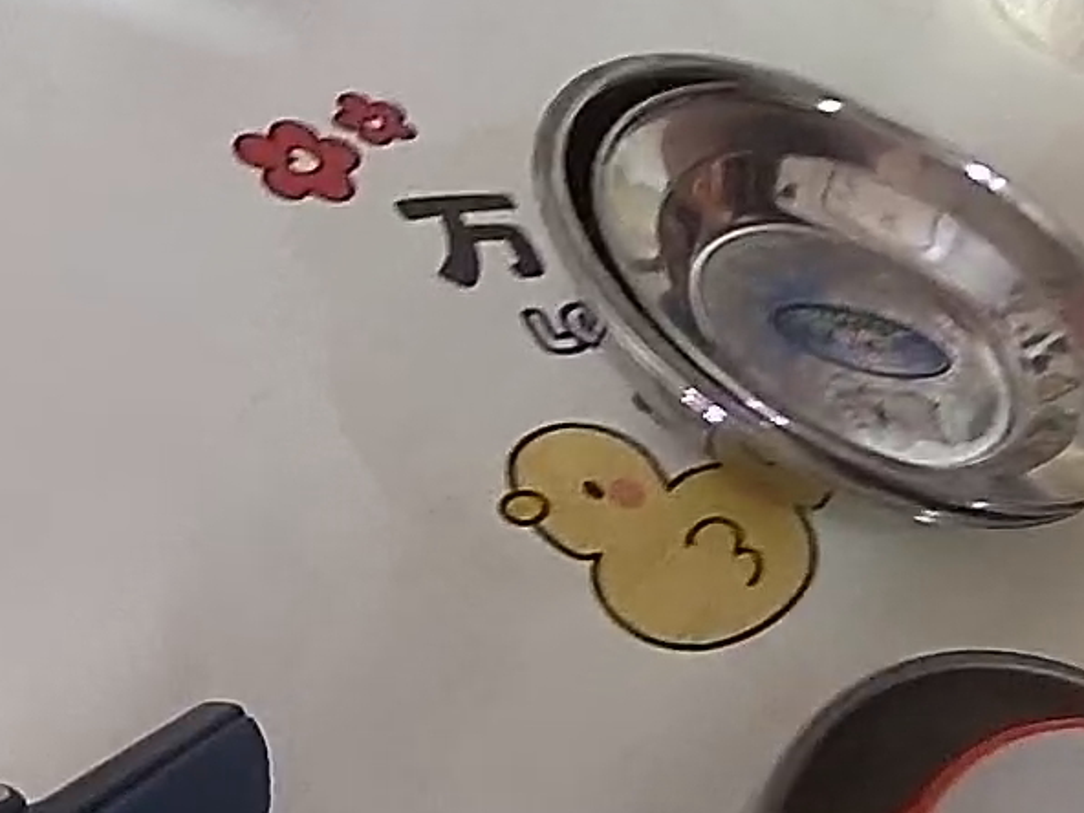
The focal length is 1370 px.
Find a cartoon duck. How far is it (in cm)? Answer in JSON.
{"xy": [698, 559], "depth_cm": 28.6}
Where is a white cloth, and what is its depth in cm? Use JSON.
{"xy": [77, 434], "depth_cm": 23.6}
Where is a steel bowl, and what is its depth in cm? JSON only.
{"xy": [832, 286], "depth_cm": 36.5}
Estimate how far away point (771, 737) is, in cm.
26.1
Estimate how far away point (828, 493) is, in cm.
30.9
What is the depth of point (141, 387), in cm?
25.2
